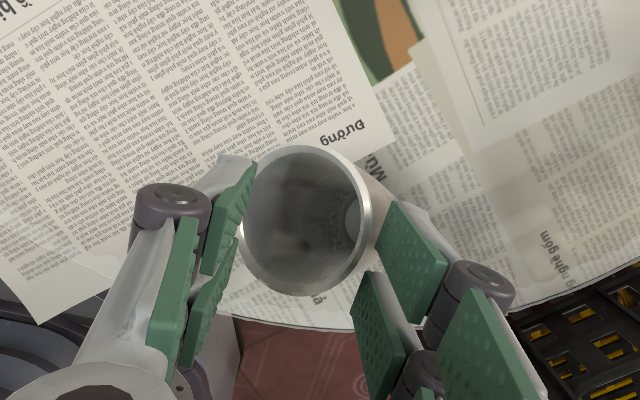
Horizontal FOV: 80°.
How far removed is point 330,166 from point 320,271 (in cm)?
5.1

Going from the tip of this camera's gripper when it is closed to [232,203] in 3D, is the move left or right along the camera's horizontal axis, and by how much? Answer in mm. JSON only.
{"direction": "left", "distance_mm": 17}

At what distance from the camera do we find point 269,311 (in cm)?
28.7

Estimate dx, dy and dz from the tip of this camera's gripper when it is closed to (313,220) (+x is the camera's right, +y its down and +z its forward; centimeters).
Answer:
(0.0, -1.0, 9.5)

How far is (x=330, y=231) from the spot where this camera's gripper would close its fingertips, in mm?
111

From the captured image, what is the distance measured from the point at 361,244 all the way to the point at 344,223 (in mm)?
117

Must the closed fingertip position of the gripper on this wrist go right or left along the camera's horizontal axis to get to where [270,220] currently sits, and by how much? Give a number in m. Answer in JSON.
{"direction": "left", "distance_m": 0.020}

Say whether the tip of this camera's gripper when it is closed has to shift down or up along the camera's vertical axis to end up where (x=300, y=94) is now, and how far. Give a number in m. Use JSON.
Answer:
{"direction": "up", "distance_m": 0.087}

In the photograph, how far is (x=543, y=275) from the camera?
28.6cm

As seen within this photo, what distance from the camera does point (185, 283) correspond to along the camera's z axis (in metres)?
0.06

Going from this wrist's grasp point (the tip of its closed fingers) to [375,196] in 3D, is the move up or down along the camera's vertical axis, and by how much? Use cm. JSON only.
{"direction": "up", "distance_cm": 2.3}

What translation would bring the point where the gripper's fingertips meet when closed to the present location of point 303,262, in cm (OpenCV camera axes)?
(-0.4, 0.9, 6.1)

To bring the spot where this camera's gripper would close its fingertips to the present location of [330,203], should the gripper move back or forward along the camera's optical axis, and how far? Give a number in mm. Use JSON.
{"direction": "forward", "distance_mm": 108}

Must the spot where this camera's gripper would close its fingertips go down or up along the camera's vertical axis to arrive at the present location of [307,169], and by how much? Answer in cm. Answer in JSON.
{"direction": "up", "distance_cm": 3.6}

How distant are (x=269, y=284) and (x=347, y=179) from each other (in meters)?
0.09

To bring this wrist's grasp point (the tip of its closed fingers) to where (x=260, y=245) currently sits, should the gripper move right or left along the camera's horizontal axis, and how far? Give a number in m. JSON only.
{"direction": "left", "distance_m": 0.023}

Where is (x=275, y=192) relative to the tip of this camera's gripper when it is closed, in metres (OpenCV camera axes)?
(-0.017, -0.025, 0.055)

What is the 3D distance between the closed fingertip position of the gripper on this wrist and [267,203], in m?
0.06

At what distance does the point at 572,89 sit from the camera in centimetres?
24.0

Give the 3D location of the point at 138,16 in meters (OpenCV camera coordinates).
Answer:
(-0.103, -0.105, 0.216)
